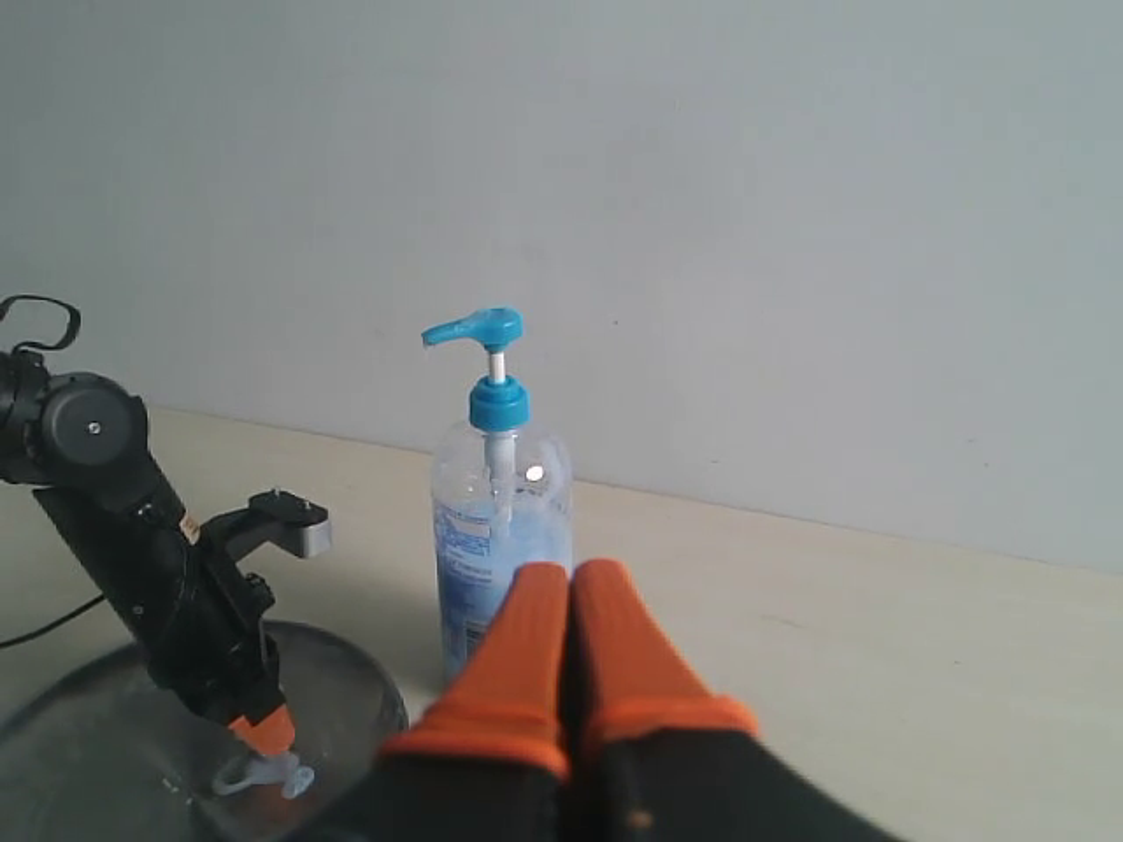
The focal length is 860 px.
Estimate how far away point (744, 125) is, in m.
0.636
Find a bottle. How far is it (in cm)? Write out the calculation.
Pixel: (500, 472)
Opposite edges: (432, 496), (570, 488)
Size in the image = √((570 − 432)² + (496 − 488)²) = 138 px
True size ≈ 8.5 cm
Distance = focal length × true size ÷ size in the image = 860 × 8.5 ÷ 138 = 53.0 cm
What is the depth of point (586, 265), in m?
0.731
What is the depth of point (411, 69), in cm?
70.7
